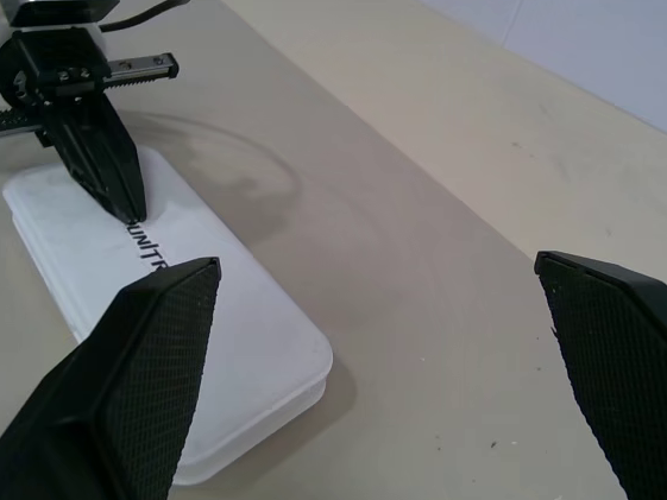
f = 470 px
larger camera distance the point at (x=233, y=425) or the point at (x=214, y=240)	the point at (x=214, y=240)
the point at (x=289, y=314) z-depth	21.9 cm
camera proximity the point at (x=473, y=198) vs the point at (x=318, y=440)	the point at (x=318, y=440)
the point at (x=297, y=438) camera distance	20.6 cm
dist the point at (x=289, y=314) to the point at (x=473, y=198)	23.0 cm
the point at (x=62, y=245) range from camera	22.6 cm
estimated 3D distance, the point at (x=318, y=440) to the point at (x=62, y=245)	15.2 cm
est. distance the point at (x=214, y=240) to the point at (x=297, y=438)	10.6 cm
